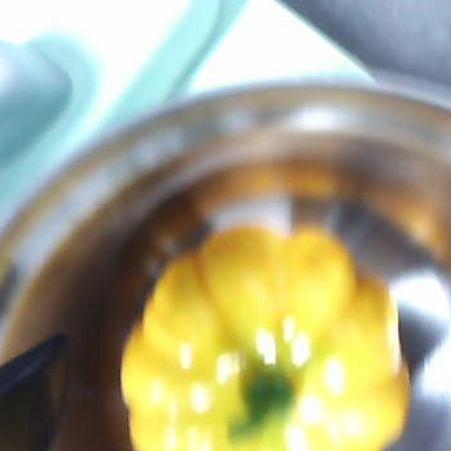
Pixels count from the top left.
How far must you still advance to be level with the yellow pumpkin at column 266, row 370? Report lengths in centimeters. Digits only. 1.5
